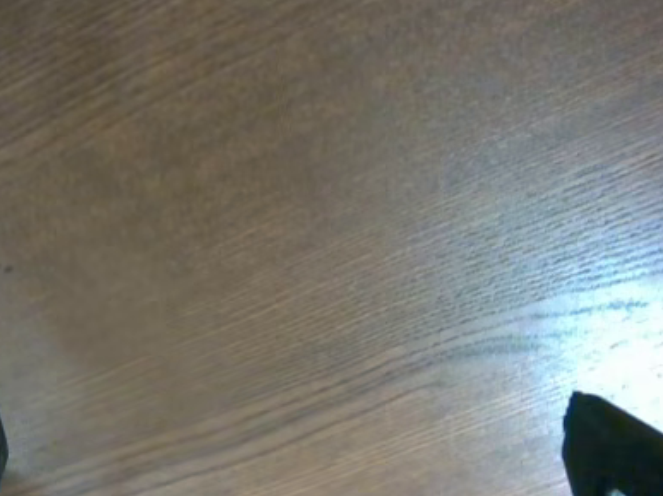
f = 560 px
I'd like to know the distance between the spot at x=487, y=471 and the spot at x=622, y=257.
A: 1189 millimeters B: 256 millimeters C: 119 millimeters D: 552 millimeters
C
Estimate the real-world distance between the spot at x=331, y=82 and the spot at x=189, y=342.
A: 467 millimeters B: 248 millimeters C: 132 millimeters
C
How far away does the spot at x=189, y=342 sit from the point where this was shot?
A: 253 millimeters B: 116 millimeters
A
Let me check the distance from the spot at x=403, y=226 to the spot at x=89, y=74.
A: 310 millimeters B: 146 millimeters C: 69 millimeters D: 656 millimeters
B
What is the depth value of the spot at x=89, y=74?
A: 118 millimeters B: 216 millimeters
B
